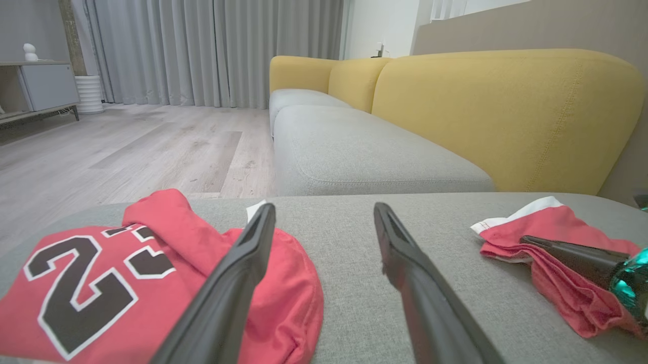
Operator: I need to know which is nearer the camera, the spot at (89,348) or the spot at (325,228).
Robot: spot at (89,348)
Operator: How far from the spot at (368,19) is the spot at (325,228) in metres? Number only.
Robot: 2.702
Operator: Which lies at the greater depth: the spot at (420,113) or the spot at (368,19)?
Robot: spot at (368,19)
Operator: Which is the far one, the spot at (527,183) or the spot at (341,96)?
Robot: spot at (341,96)
